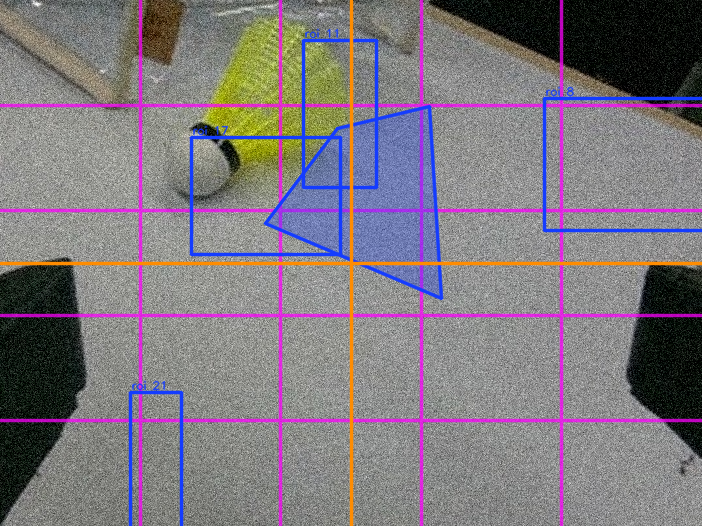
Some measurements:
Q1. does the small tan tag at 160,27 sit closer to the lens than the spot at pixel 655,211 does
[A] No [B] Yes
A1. B

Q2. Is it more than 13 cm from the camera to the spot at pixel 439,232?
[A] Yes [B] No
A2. A

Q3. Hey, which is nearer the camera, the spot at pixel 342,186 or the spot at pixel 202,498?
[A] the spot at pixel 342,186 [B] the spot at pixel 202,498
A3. B

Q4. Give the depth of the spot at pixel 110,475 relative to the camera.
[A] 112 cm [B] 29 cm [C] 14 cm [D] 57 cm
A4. C

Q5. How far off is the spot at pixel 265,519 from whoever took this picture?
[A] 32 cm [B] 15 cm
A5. B

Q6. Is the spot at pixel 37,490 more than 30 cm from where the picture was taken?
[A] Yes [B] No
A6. B

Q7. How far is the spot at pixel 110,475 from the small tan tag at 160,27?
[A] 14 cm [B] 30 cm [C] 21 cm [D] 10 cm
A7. C

